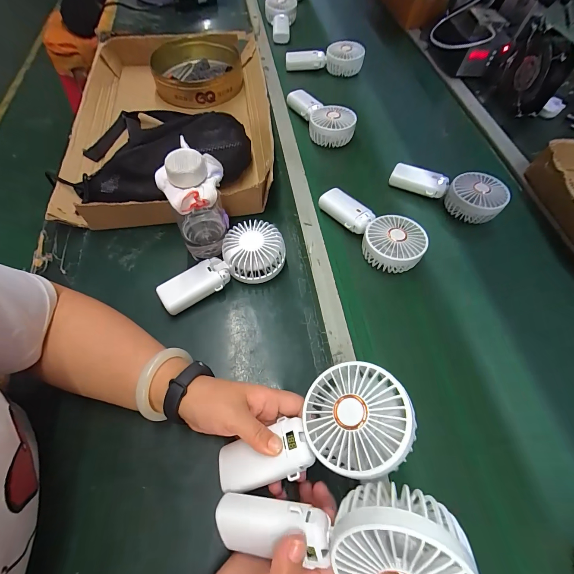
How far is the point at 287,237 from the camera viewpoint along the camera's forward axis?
46.0 cm

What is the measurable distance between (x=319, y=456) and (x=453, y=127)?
0.687 m

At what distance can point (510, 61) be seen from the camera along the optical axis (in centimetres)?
73.0

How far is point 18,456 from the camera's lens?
21.2cm

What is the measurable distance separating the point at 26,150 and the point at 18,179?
151mm

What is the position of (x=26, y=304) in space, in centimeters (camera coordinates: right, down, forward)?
(-24.8, 1.7, 26.4)

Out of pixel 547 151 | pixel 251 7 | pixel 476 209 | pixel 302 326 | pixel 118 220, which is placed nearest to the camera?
pixel 302 326

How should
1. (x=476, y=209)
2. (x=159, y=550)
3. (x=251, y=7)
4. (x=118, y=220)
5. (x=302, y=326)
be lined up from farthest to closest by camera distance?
1. (x=251, y=7)
2. (x=476, y=209)
3. (x=118, y=220)
4. (x=302, y=326)
5. (x=159, y=550)

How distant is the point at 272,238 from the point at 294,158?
23.0 centimetres

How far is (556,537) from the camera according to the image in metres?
0.307

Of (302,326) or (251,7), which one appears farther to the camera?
(251,7)

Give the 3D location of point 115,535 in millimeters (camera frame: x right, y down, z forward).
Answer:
(-167, 242, 264)

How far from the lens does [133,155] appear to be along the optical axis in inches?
17.10

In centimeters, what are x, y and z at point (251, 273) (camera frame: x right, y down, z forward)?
(-5.0, -1.7, 39.9)

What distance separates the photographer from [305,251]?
17.66 inches

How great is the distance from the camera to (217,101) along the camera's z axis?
2.009 ft

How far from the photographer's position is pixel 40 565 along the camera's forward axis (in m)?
0.249

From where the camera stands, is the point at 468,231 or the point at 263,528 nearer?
the point at 263,528

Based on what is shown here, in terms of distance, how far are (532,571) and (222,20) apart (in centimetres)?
121.7

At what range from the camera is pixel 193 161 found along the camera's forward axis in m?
0.322

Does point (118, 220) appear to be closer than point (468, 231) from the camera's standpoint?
Yes

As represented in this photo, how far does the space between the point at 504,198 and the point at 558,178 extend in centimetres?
11.3

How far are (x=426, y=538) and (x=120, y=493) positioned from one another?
285 millimetres
